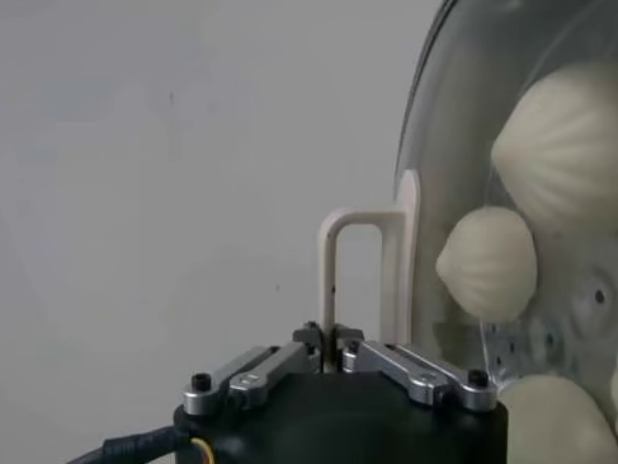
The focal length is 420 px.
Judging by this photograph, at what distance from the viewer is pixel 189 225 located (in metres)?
0.509

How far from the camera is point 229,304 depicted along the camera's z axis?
52.4 cm

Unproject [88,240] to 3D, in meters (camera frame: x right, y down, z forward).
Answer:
(-0.271, 0.011, 0.506)

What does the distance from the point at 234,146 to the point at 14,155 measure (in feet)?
0.858

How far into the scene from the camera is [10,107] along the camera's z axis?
0.482m

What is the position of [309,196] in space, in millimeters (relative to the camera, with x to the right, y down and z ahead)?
(0, -43, 509)

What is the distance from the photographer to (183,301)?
1.708 ft

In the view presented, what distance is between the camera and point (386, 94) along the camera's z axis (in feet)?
1.632

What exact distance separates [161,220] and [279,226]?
144mm

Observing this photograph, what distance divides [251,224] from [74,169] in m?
0.222

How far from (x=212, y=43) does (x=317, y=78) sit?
12.9 centimetres

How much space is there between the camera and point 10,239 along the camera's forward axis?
501 mm

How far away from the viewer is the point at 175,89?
1.604ft

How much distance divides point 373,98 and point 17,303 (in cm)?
50.6

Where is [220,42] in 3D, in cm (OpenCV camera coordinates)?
(-10.4, -22.0, 48.5)

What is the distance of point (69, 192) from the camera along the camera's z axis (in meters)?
0.497

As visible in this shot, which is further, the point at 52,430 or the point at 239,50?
the point at 52,430

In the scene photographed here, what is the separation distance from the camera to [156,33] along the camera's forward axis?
1.576ft

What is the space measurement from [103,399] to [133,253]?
0.199 m

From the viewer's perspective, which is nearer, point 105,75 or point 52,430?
point 105,75
